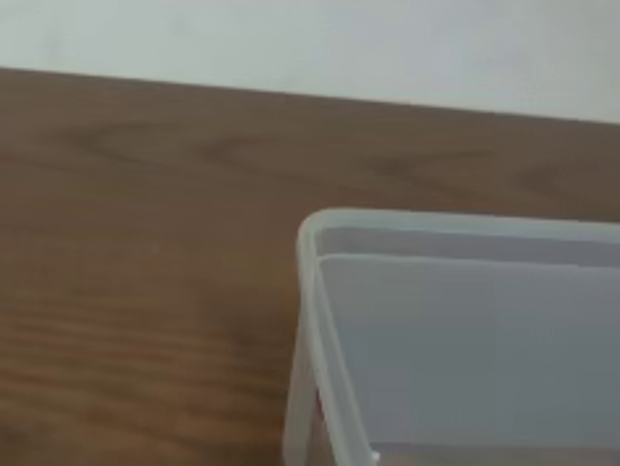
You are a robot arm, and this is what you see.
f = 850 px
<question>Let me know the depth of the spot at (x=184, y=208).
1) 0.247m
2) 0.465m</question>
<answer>2</answer>
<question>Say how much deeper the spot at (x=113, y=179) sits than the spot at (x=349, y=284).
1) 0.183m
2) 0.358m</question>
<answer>1</answer>
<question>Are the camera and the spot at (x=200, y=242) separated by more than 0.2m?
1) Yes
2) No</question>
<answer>1</answer>
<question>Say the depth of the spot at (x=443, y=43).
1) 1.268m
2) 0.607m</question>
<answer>2</answer>
